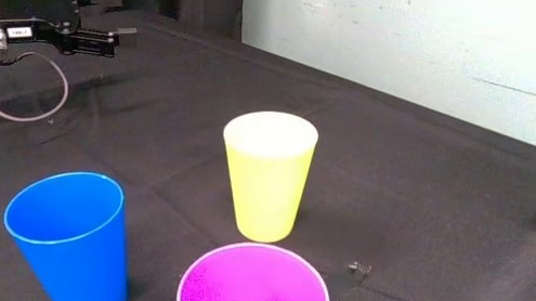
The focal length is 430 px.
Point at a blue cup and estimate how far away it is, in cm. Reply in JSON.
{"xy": [66, 220], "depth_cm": 27.1}
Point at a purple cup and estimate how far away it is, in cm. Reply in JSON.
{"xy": [251, 299], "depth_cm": 22.1}
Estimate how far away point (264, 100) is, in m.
0.53
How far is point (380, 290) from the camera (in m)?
0.28
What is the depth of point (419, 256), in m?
0.31
